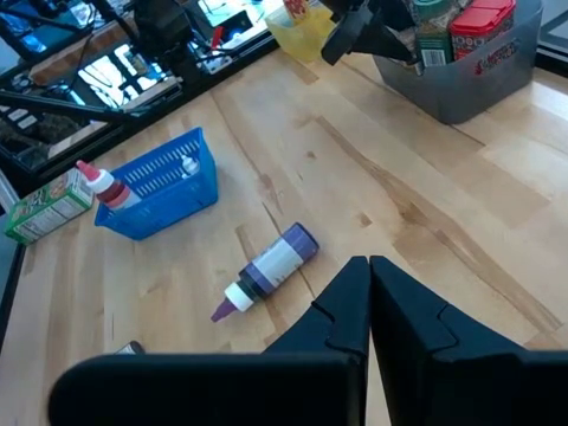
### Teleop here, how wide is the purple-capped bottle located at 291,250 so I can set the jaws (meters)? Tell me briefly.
The span of the purple-capped bottle located at 291,250 from edge to edge is 0.034 meters.

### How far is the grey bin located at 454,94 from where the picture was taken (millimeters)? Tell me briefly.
The range from the camera to the grey bin located at 454,94 is 402 millimeters.

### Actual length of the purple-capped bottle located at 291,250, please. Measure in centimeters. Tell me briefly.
The maximum extent of the purple-capped bottle located at 291,250 is roughly 12.0 centimeters.

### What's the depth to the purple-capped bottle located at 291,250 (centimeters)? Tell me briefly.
Looking through the camera, the purple-capped bottle located at 291,250 is about 36.0 centimeters away.

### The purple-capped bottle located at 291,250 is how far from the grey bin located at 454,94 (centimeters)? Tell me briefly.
The grey bin located at 454,94 and the purple-capped bottle located at 291,250 are 23.5 centimeters apart.

